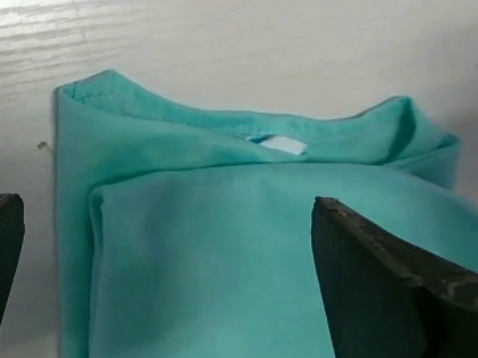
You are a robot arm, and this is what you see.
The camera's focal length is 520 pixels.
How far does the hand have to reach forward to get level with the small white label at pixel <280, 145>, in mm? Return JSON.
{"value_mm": 83}
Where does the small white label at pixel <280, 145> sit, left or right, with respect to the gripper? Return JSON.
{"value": "right"}
